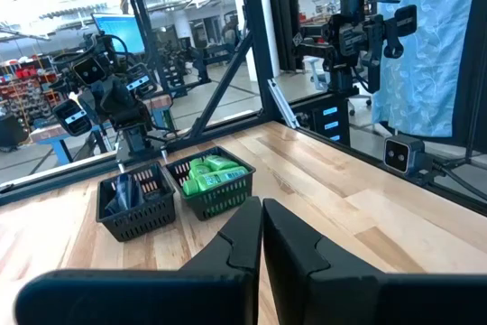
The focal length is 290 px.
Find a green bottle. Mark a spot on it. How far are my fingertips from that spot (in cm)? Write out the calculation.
Where the fingertips would meet: at (263, 216), depth ≈ 11.0 cm
Green bottle: at (211, 180), depth ≈ 43.4 cm
Ahead = object depth − fingertip depth = 43.4 − 11.0 = 32.4 cm
Right of the fingertips ≈ -4.7 cm
Down from the fingertips ≈ 0.4 cm
Distance = √(ahead² + right² + down²) = √(32.4² + (-4.7)² + 0.4²) = 32.7 cm
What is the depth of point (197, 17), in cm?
367.0
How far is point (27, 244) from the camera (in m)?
0.479
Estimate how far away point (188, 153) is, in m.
0.718
